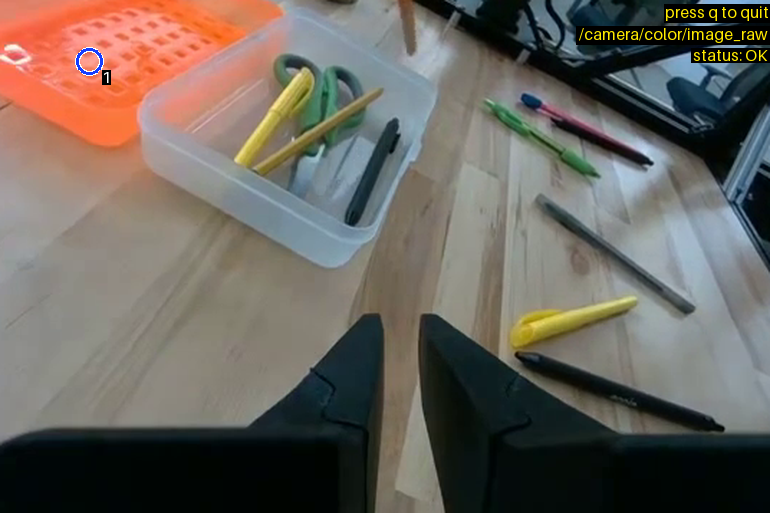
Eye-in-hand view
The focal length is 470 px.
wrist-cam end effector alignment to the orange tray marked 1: 0.180 metres left and 0.073 metres up
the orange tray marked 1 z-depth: 0.284 metres
